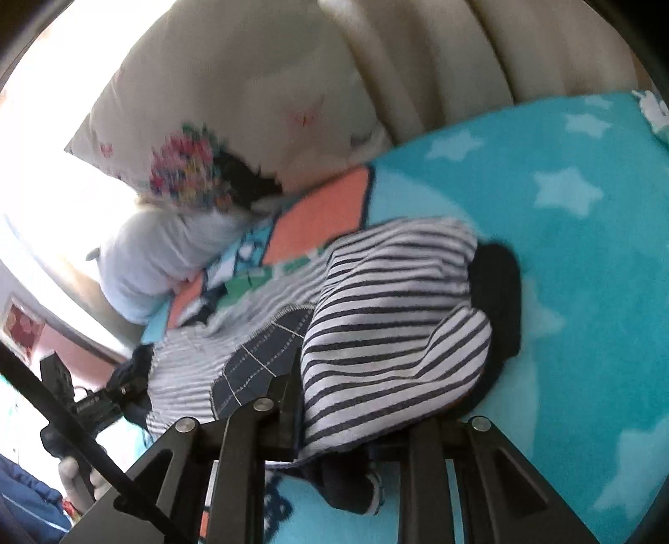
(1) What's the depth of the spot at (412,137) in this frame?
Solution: 0.250m.
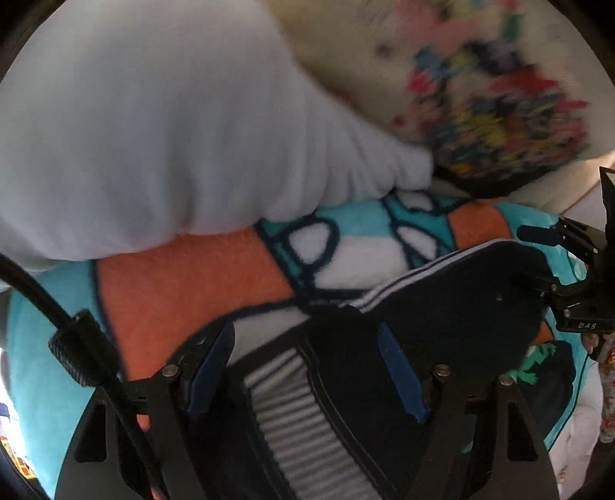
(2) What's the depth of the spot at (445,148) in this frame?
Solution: 0.122m.
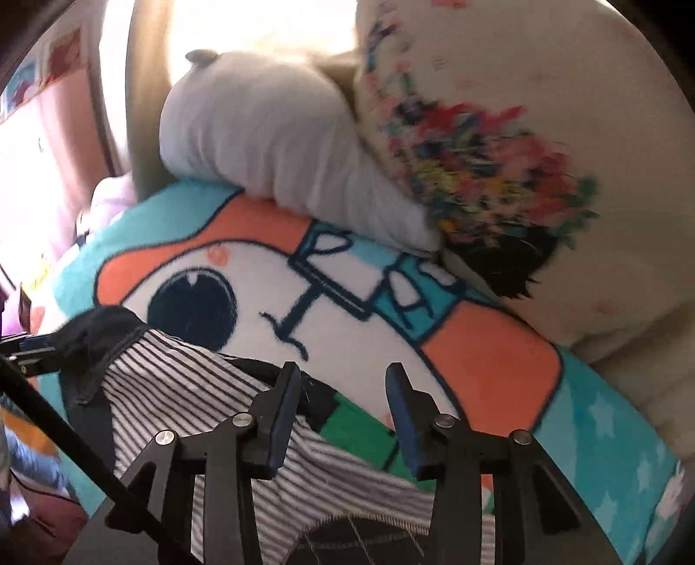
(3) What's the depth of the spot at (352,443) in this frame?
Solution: 0.150m.
